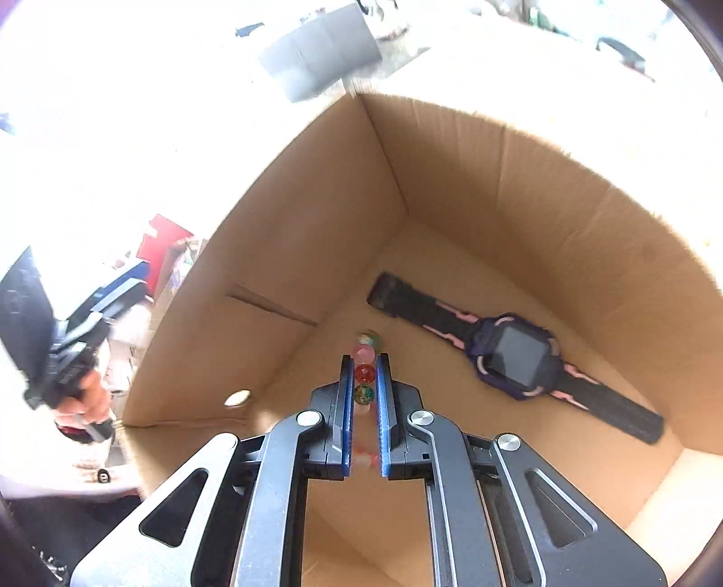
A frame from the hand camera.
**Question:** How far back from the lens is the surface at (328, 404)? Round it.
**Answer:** It's roughly 8cm from the lens.

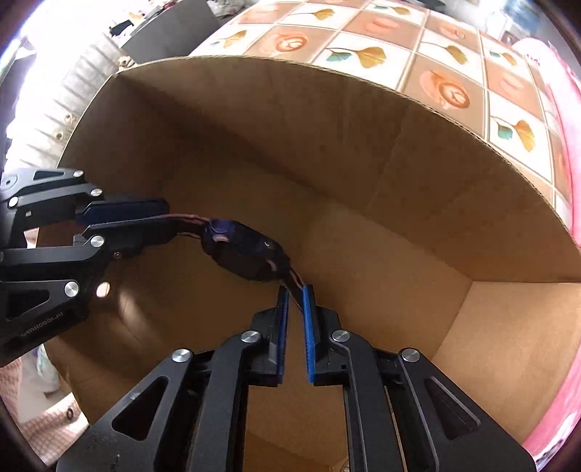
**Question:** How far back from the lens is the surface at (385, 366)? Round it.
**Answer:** It's roughly 6cm from the lens.

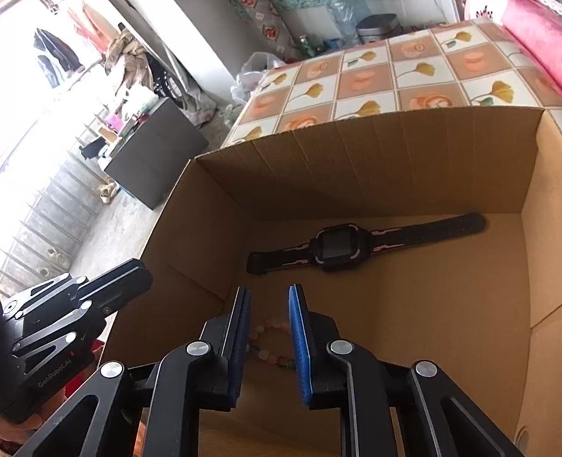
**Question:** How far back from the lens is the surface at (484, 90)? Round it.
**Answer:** It's roughly 26cm from the lens.

